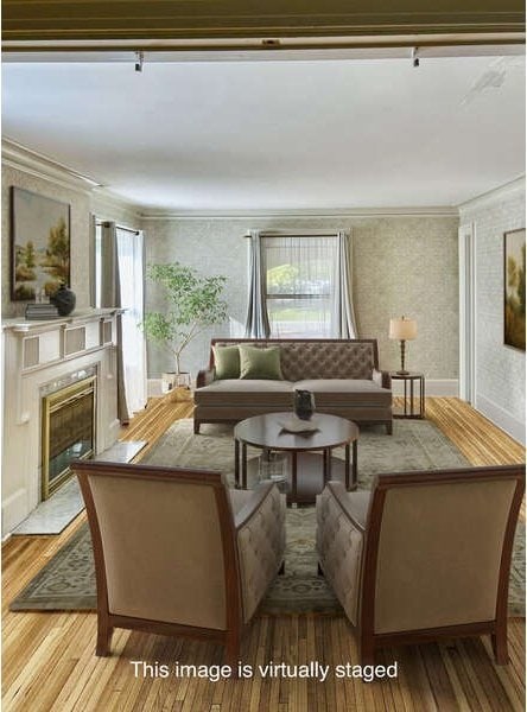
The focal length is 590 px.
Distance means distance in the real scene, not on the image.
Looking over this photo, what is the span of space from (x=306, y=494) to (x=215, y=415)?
2038mm

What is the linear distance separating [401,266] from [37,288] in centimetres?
488

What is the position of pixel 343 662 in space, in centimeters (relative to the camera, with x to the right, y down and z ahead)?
(31, 117, 223)

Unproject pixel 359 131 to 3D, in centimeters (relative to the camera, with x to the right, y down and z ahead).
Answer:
(62, -145, 379)

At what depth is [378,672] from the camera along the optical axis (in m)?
2.17

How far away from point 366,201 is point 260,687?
5928 mm

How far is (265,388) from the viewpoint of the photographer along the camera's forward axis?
19.1 ft

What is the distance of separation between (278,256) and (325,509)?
18.2 ft

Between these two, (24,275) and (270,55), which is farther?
(24,275)

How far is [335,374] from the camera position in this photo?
6.52 m

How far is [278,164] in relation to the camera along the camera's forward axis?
4.83 m

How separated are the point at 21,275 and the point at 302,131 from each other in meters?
2.26

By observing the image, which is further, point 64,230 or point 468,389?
point 468,389

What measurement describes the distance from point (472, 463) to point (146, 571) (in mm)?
3406

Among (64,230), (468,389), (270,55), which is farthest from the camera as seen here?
(468,389)

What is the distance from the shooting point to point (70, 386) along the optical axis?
4551 mm

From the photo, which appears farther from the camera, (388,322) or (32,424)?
(388,322)

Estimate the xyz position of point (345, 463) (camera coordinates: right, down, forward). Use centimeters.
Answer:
(60, 78, 425)

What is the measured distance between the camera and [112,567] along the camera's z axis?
7.39 feet

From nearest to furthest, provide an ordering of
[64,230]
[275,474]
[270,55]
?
1. [270,55]
2. [275,474]
3. [64,230]

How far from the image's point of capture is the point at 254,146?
4199mm

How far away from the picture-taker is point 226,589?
2115mm

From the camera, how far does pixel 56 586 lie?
113 inches
